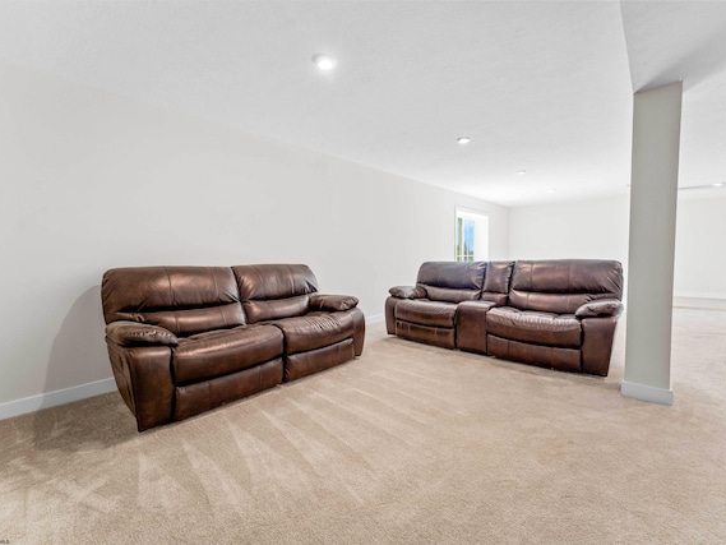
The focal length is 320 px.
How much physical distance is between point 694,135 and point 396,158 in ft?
11.0

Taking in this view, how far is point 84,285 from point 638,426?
13.1 ft

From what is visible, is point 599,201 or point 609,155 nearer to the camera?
point 609,155

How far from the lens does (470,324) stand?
348 cm

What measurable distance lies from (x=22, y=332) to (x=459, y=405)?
10.3 feet

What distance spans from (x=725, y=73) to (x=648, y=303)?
171 cm

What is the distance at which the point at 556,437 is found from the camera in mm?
1884

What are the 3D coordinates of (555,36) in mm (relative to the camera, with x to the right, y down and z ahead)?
(1163, -1427, 1967)

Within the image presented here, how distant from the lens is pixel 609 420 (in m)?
2.06

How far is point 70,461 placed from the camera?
5.58 ft

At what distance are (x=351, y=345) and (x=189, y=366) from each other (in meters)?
1.50

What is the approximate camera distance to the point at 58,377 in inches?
95.4

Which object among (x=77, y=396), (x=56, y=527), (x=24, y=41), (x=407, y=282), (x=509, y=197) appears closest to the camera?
(x=56, y=527)

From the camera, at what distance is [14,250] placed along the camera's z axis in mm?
2241

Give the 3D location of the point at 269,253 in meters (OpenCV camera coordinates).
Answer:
(-1.08, -0.22, 3.75)

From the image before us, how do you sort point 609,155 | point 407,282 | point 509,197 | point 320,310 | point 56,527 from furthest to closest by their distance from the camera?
point 509,197 → point 407,282 → point 609,155 → point 320,310 → point 56,527

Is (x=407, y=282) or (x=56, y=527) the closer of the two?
(x=56, y=527)

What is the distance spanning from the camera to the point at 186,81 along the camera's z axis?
2459 mm

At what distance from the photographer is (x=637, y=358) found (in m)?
2.38

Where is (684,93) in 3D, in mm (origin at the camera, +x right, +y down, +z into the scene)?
(2590, -1440, 2625)

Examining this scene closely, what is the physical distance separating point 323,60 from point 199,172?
65.9 inches

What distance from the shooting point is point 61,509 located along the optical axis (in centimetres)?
138

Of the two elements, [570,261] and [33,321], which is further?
[570,261]
